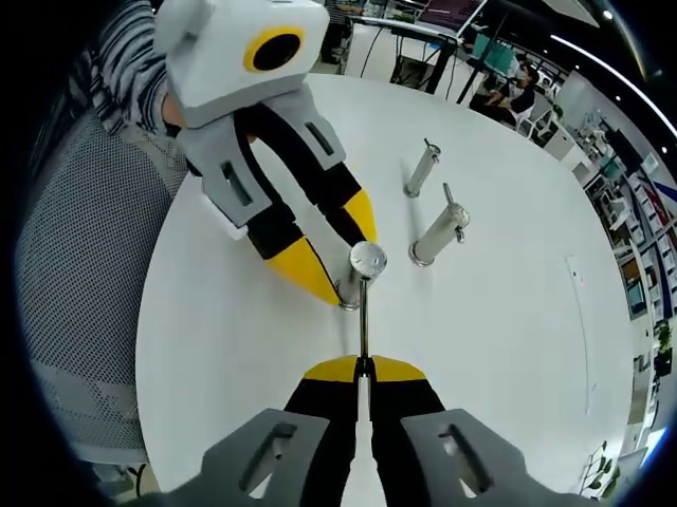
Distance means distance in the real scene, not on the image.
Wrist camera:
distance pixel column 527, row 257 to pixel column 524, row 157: 35 centimetres
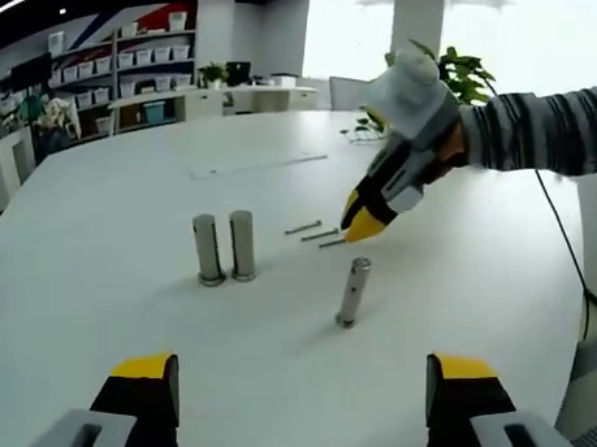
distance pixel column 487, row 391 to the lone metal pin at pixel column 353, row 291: 13 centimetres
